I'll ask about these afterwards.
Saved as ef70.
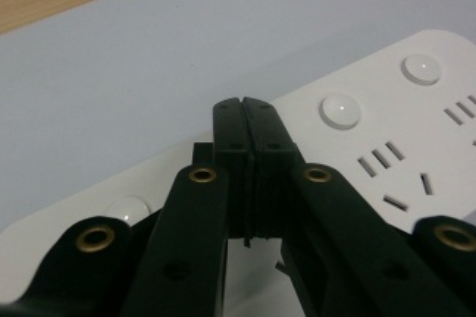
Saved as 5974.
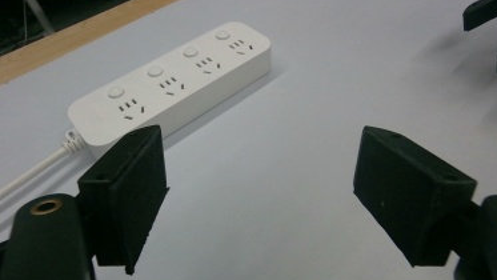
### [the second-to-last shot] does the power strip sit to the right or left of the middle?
right

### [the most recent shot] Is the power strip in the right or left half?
left

